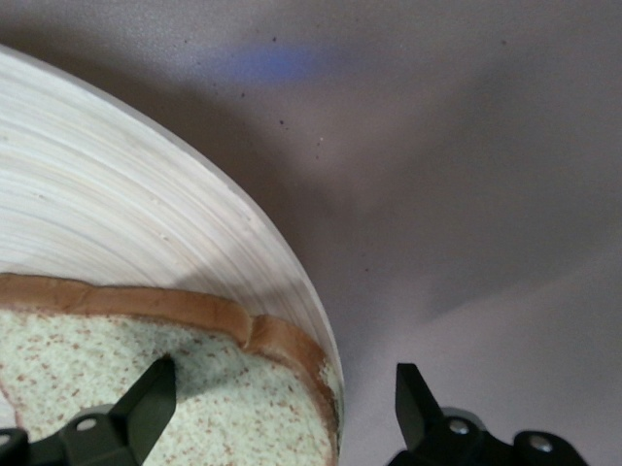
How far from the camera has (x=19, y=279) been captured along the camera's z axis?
147 mm

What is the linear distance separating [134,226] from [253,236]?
43mm

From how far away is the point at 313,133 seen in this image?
0.148 metres

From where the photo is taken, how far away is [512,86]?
145mm

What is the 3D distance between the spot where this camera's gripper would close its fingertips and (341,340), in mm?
36

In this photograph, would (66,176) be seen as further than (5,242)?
No

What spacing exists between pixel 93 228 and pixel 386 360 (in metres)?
0.150

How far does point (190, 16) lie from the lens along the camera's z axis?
0.421 feet

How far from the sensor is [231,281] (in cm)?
13.8

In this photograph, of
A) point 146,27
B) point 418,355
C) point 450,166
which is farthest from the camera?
point 418,355

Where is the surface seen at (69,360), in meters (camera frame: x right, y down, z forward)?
(-0.099, 0.051, 0.151)

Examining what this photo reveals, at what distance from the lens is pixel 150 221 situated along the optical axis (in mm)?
129

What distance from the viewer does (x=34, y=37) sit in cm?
12.8

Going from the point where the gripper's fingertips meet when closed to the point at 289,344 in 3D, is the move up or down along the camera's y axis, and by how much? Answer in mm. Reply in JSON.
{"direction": "up", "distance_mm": 21}

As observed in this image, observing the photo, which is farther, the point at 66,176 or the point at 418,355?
the point at 418,355

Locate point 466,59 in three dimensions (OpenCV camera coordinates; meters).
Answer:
(0.057, -0.066, 0.140)

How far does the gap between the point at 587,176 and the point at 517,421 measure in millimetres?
151

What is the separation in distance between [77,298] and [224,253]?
0.063 metres

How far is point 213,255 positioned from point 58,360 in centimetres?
8.3

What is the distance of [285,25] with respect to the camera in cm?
13.2

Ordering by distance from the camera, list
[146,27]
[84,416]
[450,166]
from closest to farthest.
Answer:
[84,416] → [146,27] → [450,166]

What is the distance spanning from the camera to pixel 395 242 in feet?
0.556

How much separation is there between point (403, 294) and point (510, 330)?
0.065 meters

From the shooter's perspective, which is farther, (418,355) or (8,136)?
(418,355)

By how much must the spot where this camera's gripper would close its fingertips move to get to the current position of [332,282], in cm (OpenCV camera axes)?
(2.0, -3.7, 1.2)

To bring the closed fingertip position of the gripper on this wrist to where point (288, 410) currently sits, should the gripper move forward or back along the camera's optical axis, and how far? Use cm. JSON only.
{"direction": "back", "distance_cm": 2.4}

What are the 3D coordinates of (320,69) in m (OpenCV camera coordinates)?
(0.002, -0.061, 0.138)
